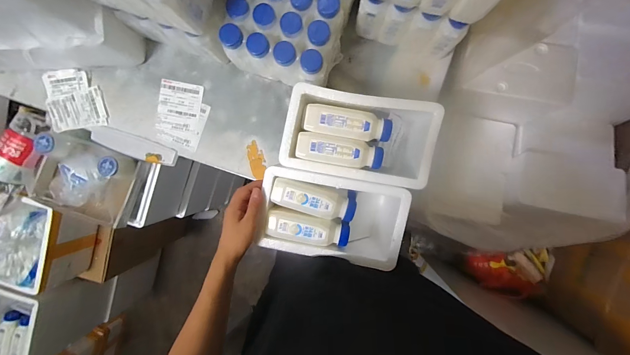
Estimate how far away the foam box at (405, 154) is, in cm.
57.6
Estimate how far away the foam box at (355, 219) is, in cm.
58.0
